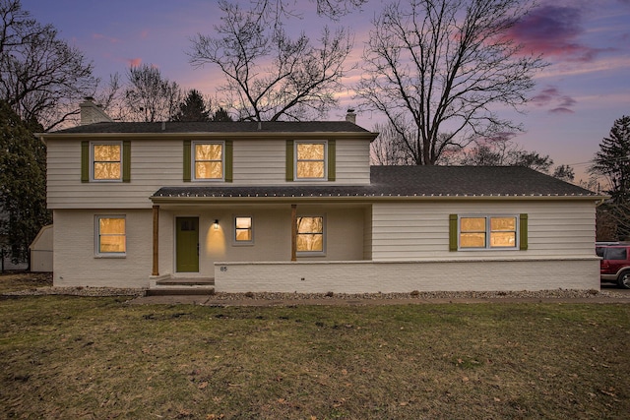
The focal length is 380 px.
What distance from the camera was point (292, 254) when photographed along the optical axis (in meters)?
12.1

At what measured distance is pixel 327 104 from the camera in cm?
2405

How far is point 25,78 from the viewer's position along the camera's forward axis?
71.6 ft

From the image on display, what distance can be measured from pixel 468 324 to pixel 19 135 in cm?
2039

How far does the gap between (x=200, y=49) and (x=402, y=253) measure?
18098 millimetres

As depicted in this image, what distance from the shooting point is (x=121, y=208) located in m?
12.9

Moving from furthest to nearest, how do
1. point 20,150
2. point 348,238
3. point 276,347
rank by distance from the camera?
point 20,150
point 348,238
point 276,347

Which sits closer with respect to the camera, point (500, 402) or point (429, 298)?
point (500, 402)

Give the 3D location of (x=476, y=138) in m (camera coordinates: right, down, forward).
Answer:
(10.37, -4.60, 24.09)

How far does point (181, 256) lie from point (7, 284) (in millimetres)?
6526

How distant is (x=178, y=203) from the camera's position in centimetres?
1210

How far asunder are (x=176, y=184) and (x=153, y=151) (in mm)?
1399

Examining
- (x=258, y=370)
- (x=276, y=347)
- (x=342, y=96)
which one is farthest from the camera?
(x=342, y=96)

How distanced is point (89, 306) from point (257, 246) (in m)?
5.35

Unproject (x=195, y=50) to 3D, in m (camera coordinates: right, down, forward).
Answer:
(-7.18, -9.58, 22.61)

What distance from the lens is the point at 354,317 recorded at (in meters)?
8.55

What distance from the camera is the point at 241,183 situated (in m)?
13.2

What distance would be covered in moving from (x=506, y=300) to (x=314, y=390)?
8.22 meters

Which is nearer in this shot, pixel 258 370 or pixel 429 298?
pixel 258 370

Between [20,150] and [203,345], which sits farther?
[20,150]

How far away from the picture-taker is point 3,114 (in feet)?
56.2

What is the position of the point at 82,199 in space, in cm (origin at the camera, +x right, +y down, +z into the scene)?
(-800, -37, 1293)

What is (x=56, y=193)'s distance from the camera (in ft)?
42.3
